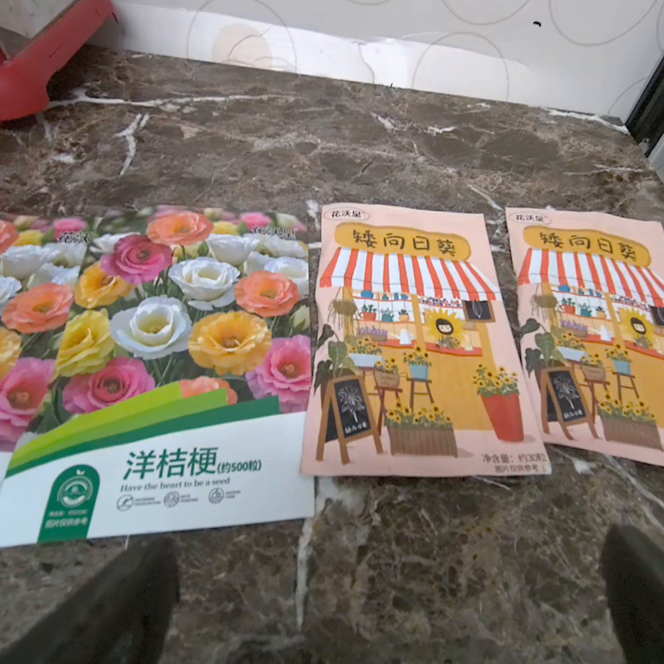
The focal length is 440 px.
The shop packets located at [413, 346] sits 5.8 inches from the gripper's fingertips.
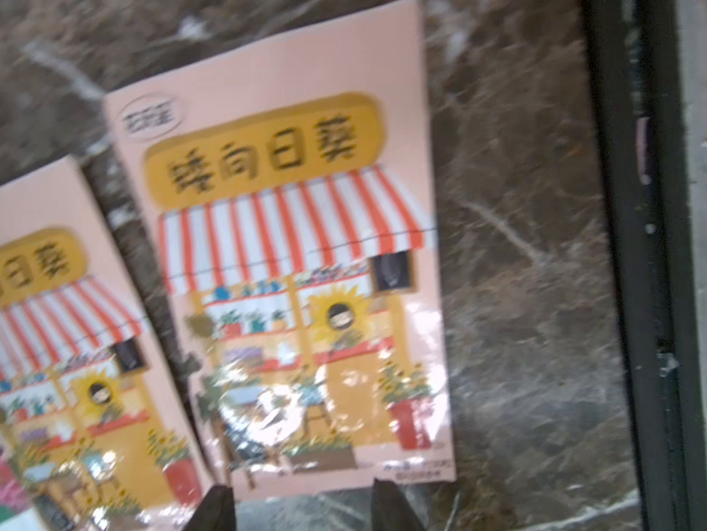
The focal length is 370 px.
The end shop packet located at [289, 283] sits 2.9 inches from the gripper's fingertips.
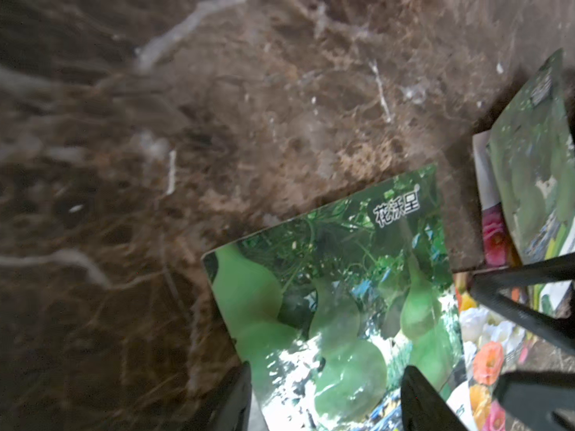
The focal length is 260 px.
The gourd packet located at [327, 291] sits 1.2 inches from the gripper's fingertips.
